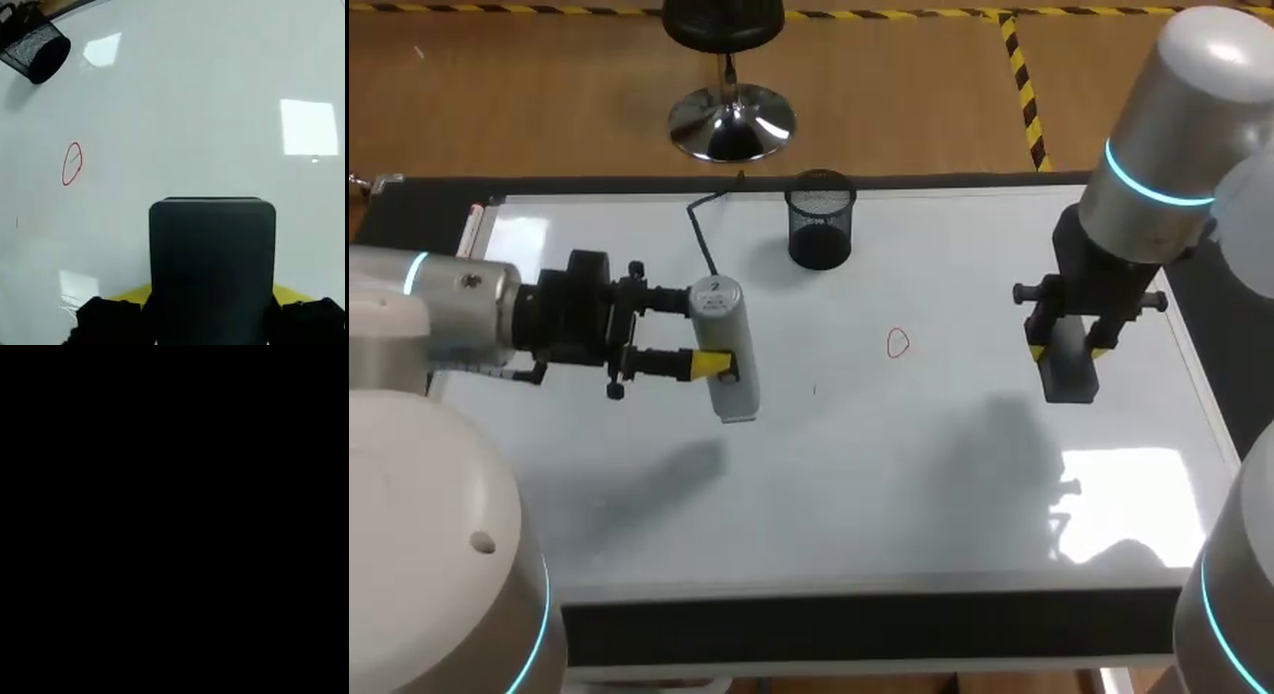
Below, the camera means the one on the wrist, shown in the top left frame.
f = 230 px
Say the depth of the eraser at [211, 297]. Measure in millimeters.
I'd say 79 mm.
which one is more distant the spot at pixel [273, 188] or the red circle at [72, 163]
The red circle at [72, 163] is deeper.
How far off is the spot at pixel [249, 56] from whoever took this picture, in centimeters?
20.7 cm.
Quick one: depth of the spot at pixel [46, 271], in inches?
Looks like 8.9 in.
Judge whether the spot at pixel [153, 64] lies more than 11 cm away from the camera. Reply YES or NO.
YES
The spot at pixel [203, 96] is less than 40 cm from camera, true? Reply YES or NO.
YES
